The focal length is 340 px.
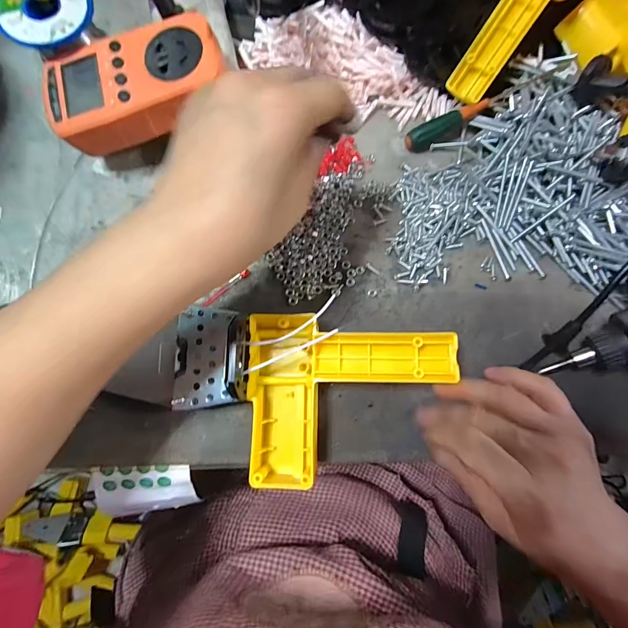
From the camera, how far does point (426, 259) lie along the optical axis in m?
0.275

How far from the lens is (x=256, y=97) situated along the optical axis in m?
0.142

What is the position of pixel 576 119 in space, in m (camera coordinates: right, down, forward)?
(0.221, -0.164, 0.267)

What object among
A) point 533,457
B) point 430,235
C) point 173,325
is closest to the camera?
point 533,457

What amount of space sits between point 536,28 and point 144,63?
1.081 ft

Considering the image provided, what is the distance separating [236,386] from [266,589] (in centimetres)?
16.6

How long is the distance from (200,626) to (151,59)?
1.219 ft

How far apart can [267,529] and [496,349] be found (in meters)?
0.269

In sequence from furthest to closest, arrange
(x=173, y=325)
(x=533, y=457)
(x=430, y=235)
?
(x=430, y=235)
(x=173, y=325)
(x=533, y=457)

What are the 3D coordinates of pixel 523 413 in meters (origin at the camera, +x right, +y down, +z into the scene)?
(0.123, 0.057, 0.195)

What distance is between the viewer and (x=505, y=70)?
11.33 inches

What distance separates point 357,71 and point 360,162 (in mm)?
83

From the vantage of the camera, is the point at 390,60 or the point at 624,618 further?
the point at 390,60

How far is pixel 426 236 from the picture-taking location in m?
0.276

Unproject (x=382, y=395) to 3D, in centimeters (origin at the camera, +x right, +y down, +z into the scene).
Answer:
(5.4, 6.2, 26.3)

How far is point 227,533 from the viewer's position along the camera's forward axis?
0.342 m

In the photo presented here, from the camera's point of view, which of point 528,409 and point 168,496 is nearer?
point 528,409

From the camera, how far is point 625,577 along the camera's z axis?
18.9 cm

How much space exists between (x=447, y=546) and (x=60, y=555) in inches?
37.48

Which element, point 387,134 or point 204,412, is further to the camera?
point 387,134

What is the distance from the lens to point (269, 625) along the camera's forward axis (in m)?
0.218

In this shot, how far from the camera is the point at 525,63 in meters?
0.281

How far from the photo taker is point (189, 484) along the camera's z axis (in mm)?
268
